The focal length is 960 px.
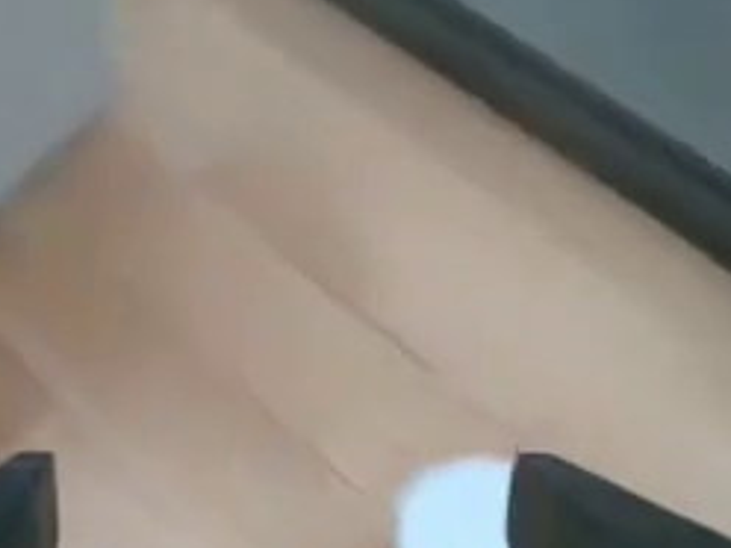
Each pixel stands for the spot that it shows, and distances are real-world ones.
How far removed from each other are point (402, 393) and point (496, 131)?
0.113 m

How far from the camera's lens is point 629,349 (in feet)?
1.150

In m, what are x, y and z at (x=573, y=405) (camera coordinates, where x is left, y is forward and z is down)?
(-0.068, 0.339, 0.045)

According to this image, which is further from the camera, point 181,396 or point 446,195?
point 446,195

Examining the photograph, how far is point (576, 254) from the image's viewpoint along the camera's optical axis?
0.364 metres

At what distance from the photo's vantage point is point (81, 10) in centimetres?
31.6

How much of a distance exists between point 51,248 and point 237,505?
0.118m

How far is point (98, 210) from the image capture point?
13.91 inches

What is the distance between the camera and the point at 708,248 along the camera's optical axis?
368mm

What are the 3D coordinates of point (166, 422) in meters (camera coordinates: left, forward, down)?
(0.068, 0.320, 0.051)

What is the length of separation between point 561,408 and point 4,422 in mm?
189

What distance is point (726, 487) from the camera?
0.332m

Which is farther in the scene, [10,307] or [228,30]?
[228,30]

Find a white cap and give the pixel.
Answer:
[455, 546]

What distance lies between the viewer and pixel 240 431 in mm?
322

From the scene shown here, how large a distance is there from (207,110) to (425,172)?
87 millimetres

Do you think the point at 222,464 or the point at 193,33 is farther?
the point at 193,33

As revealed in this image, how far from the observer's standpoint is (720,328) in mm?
357
